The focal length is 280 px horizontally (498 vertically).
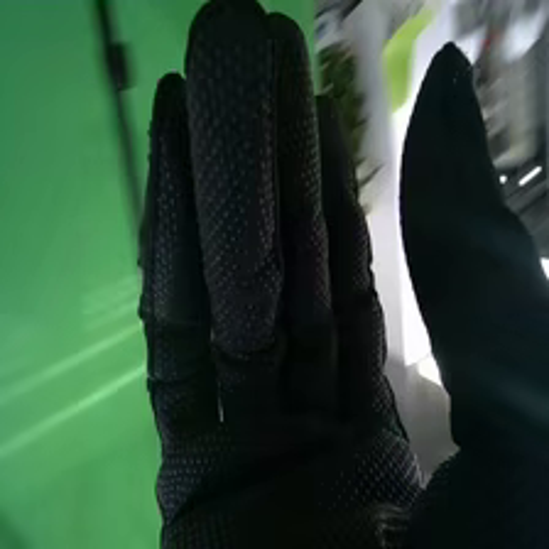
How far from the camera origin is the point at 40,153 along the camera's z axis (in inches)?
38.19

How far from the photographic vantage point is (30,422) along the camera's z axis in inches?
40.56

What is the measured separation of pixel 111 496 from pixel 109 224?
25.38 inches

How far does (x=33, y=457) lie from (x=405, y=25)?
3163 mm

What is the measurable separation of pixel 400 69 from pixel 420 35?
0.817ft

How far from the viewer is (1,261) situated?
95.1 centimetres

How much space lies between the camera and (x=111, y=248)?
3.617 feet

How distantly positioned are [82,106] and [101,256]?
32.0 centimetres

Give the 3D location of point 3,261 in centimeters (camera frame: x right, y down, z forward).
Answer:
(-94.8, -2.3, 95.3)

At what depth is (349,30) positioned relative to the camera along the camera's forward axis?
9.264 ft

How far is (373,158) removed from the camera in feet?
9.79

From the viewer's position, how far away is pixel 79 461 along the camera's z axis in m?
1.10

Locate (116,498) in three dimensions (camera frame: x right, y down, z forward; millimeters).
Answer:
(-684, 541, 1168)

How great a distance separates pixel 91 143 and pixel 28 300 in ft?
1.28

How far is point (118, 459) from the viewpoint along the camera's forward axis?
116.4 cm

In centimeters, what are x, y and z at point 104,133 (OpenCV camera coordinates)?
(-66.9, -30.3, 106.3)

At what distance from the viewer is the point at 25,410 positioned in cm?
102.0

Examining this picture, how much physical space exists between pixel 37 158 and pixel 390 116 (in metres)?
2.80
